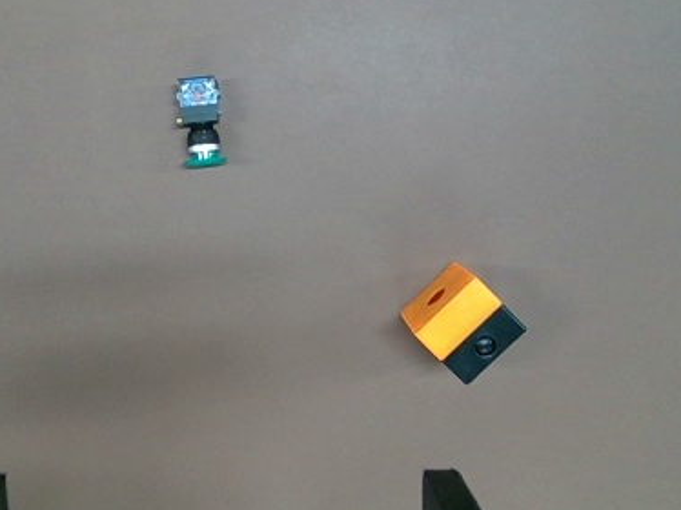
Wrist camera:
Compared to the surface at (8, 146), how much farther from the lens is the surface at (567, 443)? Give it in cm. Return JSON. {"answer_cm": 9.9}
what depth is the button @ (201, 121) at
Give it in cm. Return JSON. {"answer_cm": 60.9}
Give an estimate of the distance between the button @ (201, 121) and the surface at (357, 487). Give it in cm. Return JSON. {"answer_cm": 38.5}
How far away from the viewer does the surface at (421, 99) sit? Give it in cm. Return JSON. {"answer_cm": 64.5}
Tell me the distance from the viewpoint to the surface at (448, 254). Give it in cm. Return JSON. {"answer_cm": 67.2}
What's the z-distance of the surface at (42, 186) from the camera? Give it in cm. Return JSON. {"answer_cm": 62.7}
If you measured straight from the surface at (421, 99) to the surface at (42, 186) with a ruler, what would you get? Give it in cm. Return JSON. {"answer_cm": 35.8}
